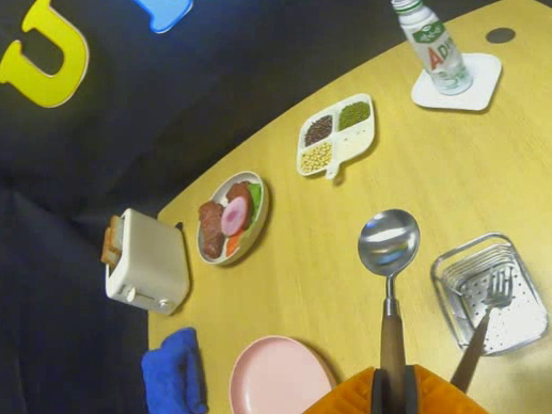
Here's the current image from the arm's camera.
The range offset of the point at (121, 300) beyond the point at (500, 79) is 8.9 inches.
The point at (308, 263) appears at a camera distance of 19.9 inches.
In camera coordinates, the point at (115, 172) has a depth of 38.7 inches.
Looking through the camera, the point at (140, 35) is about 25.4 inches away.
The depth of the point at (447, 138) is 17.2 inches.
